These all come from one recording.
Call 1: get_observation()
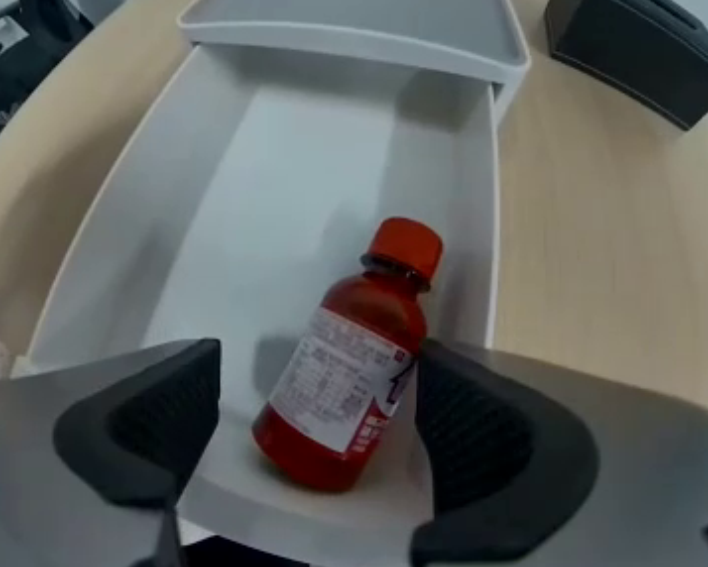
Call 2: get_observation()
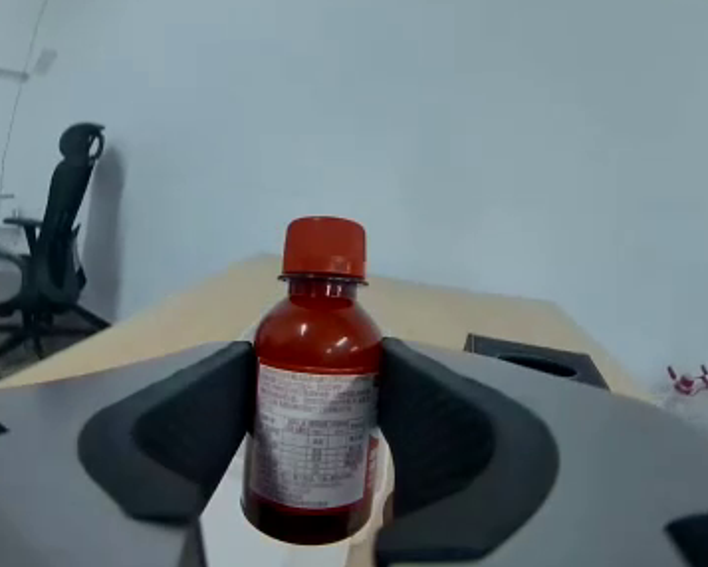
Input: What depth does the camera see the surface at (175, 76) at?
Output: 90.4 centimetres.
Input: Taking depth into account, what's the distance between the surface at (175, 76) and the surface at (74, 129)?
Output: 47.7 centimetres.
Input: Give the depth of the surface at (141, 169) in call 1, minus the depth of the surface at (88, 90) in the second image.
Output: -85.0 centimetres.
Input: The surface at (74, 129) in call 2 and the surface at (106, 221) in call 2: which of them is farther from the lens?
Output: The surface at (106, 221) in call 2.
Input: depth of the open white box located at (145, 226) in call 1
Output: 13.5 centimetres.
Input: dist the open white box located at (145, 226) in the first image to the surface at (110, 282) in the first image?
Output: 3.4 centimetres.
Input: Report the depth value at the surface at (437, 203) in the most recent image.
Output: 94.6 centimetres.
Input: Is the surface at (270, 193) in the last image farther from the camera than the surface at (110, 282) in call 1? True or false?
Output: True.
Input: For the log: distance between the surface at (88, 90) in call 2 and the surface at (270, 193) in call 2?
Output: 122.7 centimetres.
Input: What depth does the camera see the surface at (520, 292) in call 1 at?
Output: 17.8 centimetres.
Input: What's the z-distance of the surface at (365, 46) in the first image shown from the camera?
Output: 10.5 centimetres.
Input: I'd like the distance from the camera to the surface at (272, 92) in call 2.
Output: 88.9 centimetres.
